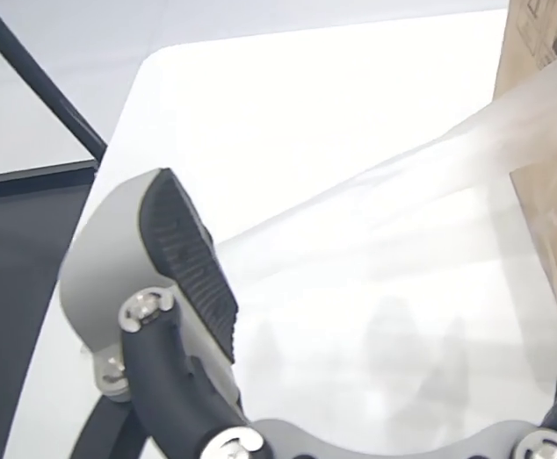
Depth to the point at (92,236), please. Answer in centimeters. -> 9.6 centimeters.
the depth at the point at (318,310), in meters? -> 0.274 meters.
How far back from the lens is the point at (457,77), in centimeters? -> 34.1 centimeters.
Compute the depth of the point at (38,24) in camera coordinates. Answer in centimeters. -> 173.9 centimeters.
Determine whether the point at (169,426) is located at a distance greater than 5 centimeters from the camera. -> Yes.
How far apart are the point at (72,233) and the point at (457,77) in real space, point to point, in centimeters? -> 53.9 centimeters.
